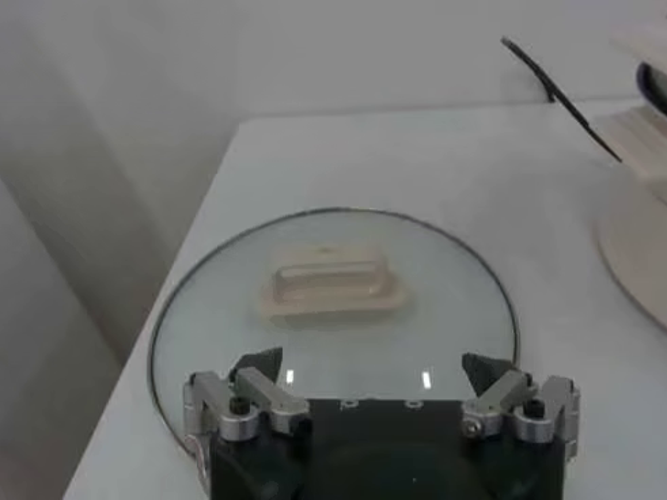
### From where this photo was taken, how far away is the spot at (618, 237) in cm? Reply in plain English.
The z-distance from the camera to the spot at (618, 237) is 35.8 centimetres.

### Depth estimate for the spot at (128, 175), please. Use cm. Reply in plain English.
The z-distance from the camera to the spot at (128, 175) is 71.9 centimetres.

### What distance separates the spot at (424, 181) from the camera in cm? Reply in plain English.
The distance between the lens and the spot at (424, 181) is 49.7 centimetres.

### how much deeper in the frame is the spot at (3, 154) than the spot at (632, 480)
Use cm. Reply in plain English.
The camera's distance to the spot at (3, 154) is greater than its distance to the spot at (632, 480) by 44.6 centimetres.

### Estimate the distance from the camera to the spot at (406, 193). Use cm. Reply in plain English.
The spot at (406, 193) sits 48.0 centimetres from the camera.

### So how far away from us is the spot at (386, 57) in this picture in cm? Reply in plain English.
From the lens, the spot at (386, 57) is about 59.8 centimetres away.

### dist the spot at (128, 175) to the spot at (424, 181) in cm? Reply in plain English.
The distance from the spot at (128, 175) to the spot at (424, 181) is 48.3 centimetres.

